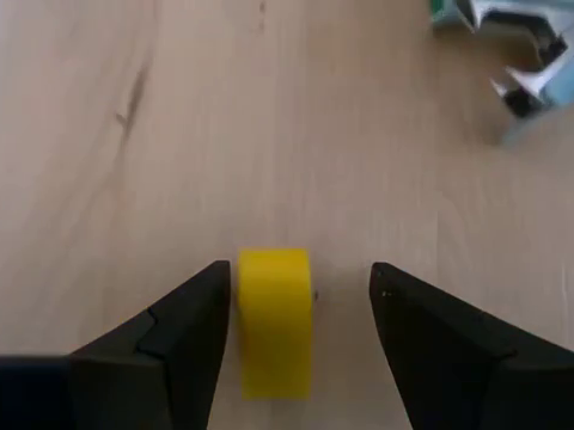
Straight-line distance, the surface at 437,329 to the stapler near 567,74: 9 centimeters.
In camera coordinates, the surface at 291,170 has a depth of 12 centimeters.
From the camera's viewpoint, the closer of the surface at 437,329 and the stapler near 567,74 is the surface at 437,329.
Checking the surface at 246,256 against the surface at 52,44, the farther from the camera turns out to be the surface at 52,44.
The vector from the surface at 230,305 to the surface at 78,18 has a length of 11 centimeters.
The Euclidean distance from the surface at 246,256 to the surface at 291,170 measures 4 centimeters.
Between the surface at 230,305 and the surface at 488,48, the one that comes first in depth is the surface at 230,305.
